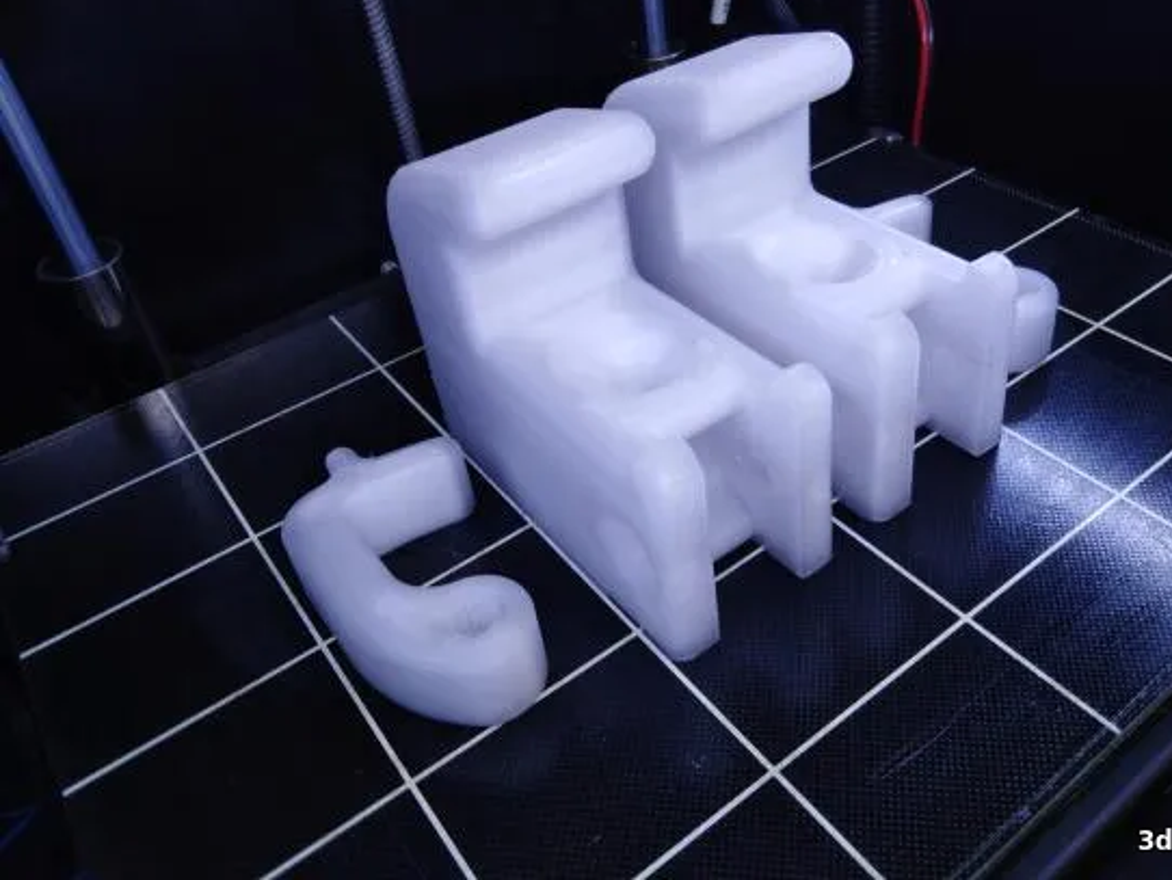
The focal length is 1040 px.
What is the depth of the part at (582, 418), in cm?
18.5
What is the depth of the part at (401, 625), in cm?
18.1
